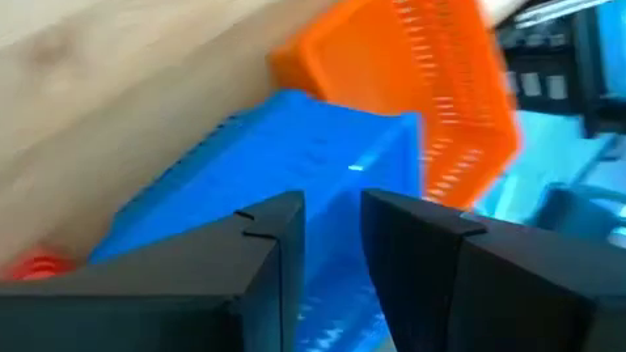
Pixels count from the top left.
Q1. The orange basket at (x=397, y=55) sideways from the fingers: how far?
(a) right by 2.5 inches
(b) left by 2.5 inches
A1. (a)

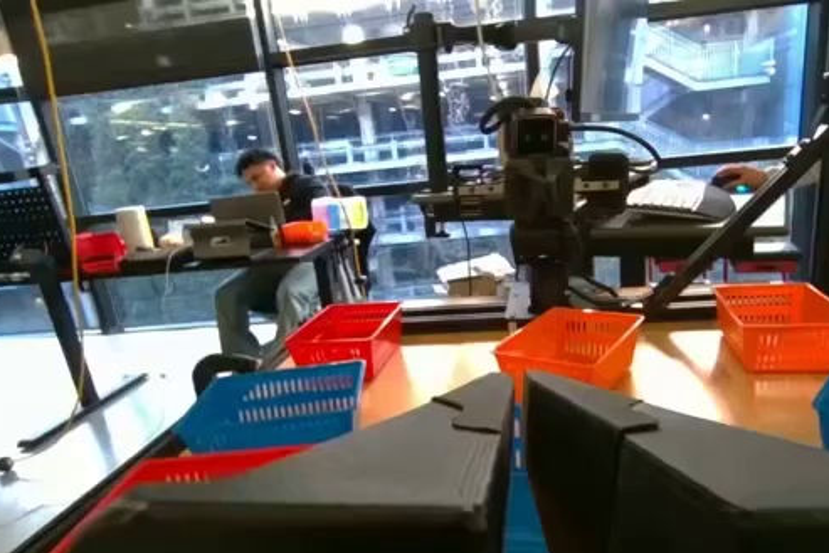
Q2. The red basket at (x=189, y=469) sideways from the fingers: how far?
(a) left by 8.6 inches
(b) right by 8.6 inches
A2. (a)

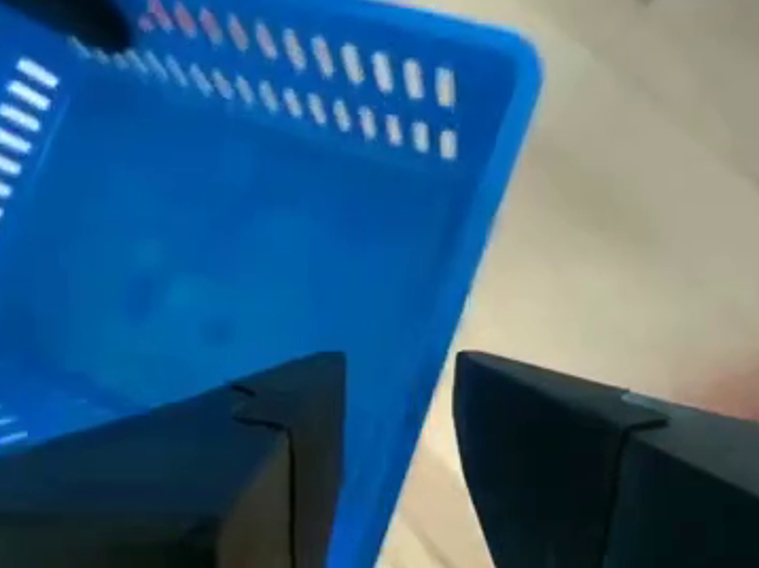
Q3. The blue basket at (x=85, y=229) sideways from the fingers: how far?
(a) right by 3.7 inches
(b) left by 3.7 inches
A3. (b)

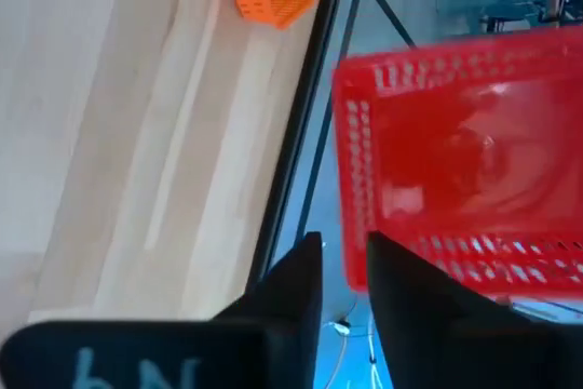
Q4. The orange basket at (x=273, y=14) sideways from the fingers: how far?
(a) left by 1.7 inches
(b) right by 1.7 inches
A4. (a)

